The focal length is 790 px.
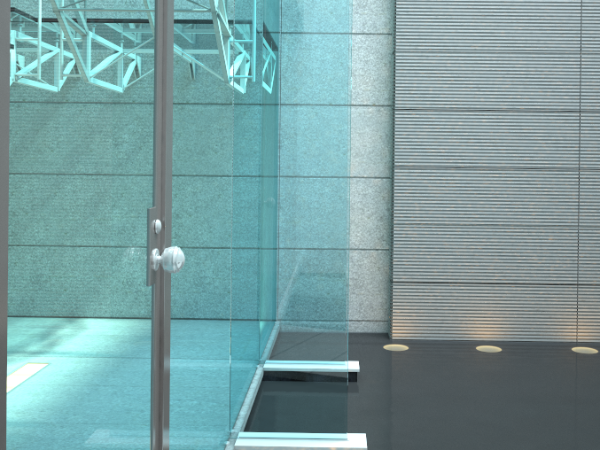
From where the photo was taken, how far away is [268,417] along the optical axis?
2.58 m

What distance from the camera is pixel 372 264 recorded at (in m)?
4.42

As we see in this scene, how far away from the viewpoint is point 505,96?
4133 mm

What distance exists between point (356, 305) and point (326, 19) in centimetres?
228

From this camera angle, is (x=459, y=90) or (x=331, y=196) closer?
(x=331, y=196)

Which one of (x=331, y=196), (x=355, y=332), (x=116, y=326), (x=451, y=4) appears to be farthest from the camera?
(x=355, y=332)

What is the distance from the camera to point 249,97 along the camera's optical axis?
8.21 feet

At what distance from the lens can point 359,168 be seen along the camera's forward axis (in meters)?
4.39

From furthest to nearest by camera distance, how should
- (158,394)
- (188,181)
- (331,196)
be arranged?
(331,196) → (188,181) → (158,394)

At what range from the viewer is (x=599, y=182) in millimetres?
4155

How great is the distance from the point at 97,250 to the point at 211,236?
992 mm

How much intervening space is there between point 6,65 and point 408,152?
3.50 meters

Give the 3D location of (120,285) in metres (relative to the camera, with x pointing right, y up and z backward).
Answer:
(-0.29, -0.10, -1.27)

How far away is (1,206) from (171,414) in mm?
962

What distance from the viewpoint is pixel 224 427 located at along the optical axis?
2481 millimetres

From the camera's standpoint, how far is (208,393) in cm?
216

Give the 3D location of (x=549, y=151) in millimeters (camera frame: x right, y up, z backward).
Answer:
(1342, 396, -4154)

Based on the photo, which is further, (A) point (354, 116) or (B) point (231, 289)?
(A) point (354, 116)

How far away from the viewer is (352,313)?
175 inches

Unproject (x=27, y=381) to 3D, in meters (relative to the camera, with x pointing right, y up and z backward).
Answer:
(-0.30, -0.17, -0.91)

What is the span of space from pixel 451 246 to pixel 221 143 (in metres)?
2.23

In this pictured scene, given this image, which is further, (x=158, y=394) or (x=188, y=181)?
(x=188, y=181)

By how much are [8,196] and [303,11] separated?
1796mm
